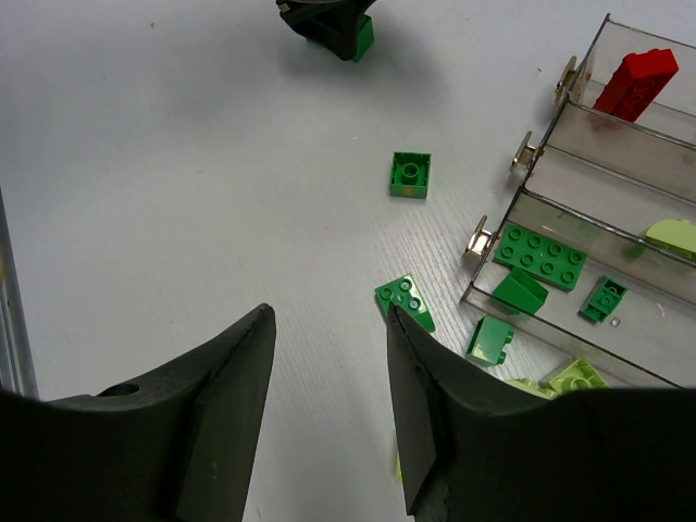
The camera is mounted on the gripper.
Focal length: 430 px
how wide the square dark green lego @ <409, 168> is?
A. 0.15 m
B. 0.07 m
C. 0.03 m
D. 0.01 m
C. 0.03 m
Find the real distance, not the image one, between the red lego @ <644, 75> and the square dark green lego @ <409, 168>.
A. 0.30 m
B. 0.18 m
B. 0.18 m
